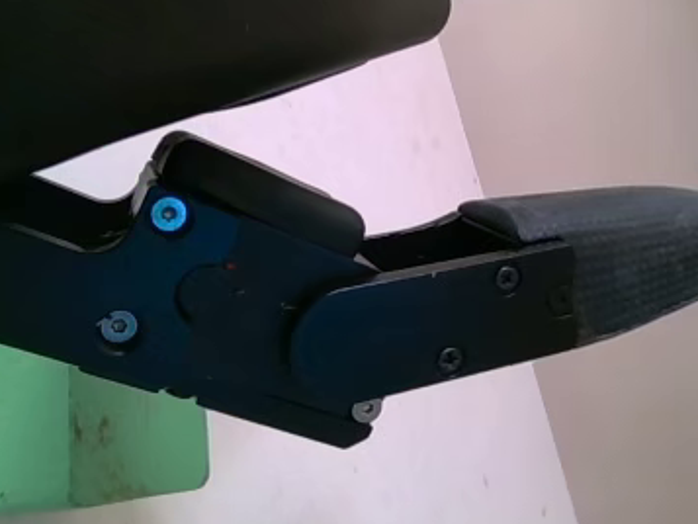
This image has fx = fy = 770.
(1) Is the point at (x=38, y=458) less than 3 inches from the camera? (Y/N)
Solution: N
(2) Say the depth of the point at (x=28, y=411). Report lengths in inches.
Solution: 6.8 inches
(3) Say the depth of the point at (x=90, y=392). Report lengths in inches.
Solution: 6.8 inches
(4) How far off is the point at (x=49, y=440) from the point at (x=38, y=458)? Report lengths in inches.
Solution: 0.2 inches
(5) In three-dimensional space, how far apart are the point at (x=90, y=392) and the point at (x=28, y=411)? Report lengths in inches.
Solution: 0.6 inches
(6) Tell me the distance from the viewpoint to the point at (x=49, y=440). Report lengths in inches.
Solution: 6.7 inches
